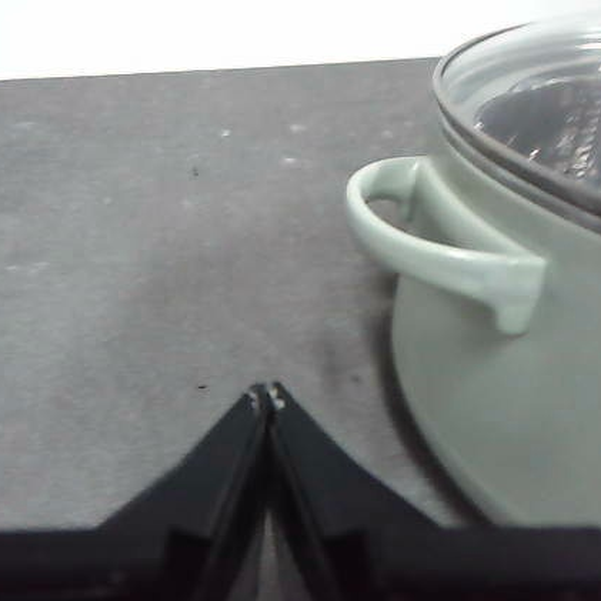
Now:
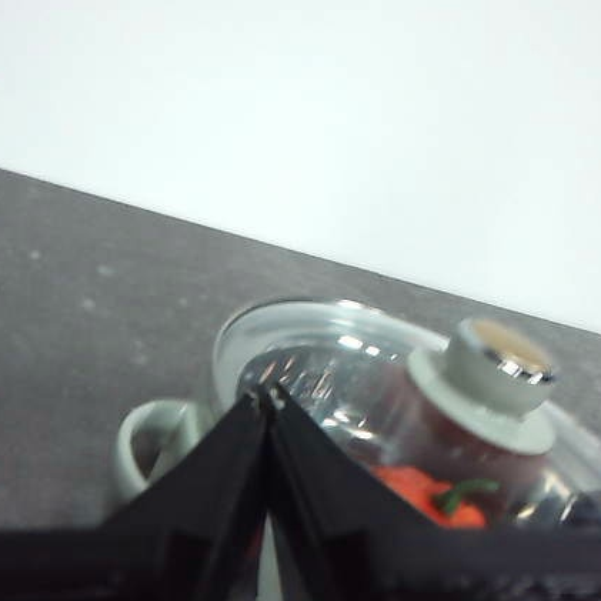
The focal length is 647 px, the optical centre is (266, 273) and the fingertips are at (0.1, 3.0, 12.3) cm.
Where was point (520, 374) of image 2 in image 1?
out of view
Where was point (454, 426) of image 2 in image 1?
out of view
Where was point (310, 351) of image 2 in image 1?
[561, 89]
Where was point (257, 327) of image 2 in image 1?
[481, 75]
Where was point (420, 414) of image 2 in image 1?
out of view
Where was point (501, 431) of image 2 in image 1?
out of view
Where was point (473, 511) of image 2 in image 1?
out of view
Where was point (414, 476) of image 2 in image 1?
out of view
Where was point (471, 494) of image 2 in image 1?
out of view
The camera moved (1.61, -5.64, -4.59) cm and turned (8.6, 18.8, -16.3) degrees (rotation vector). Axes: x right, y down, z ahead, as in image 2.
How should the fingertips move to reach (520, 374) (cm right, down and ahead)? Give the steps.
Same point in image 1: out of view, so can't triangulate
Depth by eye ≈ 26.2 cm
Right of the camera = (x − centre x) × depth / focal length = (520 − 266) × 26.2 / 647 = 10.3 cm
Down from the camera = (y − centre y) × depth / focal length = (374 − 273) × 26.2 / 647 = 4.1 cm
From the fingertips = (right, down, depth) − fingertips = (10.3, 4.1, 26.2) − (0.1, 3.0, 12.3) = (10.2, 1.1, 13.9) cm
Between the fingers? no
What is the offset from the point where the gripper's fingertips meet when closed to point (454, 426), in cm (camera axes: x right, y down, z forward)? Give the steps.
Same point in image 1: out of view, so can't triangulate
Depth by eye ≈ 26.4 cm
Right of the camera = (x − centre x) × depth / focal length = (454 − 266) × 26.4 / 647 = 7.7 cm
Down from the camera = (y − centre y) × depth / focal length = (426 − 273) × 26.4 / 647 = 6.2 cm
From the fingertips = (right, down, depth) − fingertips = (7.7, 6.2, 26.4) − (0.1, 3.0, 12.3) = (7.6, 3.2, 14.1) cm
Between the fingers? no
